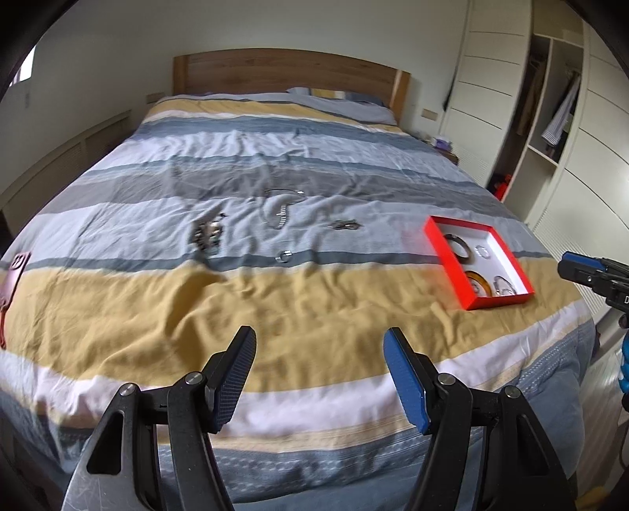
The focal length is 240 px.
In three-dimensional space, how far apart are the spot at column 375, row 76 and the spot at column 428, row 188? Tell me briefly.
Approximately 1.468 metres.
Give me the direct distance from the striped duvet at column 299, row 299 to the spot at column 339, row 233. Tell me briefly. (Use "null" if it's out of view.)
Best guess: 0.161 metres.
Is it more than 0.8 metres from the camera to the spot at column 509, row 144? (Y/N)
Y.
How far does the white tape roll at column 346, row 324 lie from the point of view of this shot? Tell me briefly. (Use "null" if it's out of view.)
null
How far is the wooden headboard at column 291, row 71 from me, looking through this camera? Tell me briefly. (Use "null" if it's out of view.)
That's 1.339 metres.
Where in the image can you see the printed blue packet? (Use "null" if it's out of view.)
null
